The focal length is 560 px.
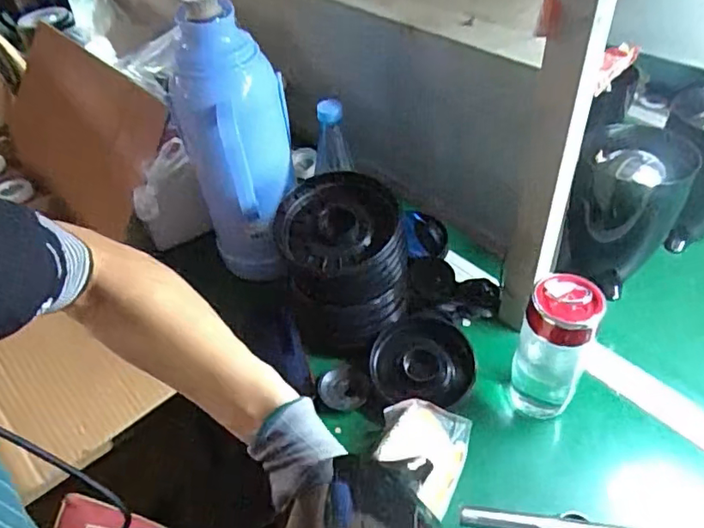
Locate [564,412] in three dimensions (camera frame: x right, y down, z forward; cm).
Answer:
(23.7, 16.6, 63.2)

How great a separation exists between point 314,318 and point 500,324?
0.242 meters

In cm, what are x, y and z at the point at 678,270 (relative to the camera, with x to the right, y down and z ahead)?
(48.0, 1.0, 83.4)

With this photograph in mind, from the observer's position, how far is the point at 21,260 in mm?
323

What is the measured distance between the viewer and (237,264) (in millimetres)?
806

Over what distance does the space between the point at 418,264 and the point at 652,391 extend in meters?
0.319

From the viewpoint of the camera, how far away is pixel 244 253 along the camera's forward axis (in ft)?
2.567

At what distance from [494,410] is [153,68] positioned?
0.670 meters

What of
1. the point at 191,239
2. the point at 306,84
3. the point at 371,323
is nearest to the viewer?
the point at 371,323

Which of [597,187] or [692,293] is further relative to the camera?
[692,293]

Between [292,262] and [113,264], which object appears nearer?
[113,264]

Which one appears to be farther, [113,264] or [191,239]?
[191,239]

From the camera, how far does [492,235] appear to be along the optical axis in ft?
2.604

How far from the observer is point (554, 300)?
53.6 centimetres

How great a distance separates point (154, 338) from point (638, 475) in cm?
51.0

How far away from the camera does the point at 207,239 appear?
804 mm

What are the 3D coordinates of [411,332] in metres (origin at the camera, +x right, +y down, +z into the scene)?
(0.074, 0.085, 0.699)

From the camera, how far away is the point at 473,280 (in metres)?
0.769

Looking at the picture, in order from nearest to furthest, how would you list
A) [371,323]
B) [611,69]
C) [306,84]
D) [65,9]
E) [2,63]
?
[611,69], [371,323], [306,84], [2,63], [65,9]

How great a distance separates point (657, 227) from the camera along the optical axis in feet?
2.359

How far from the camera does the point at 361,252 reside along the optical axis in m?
0.627

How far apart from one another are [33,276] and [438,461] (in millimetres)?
413

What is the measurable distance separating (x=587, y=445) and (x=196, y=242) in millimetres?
571
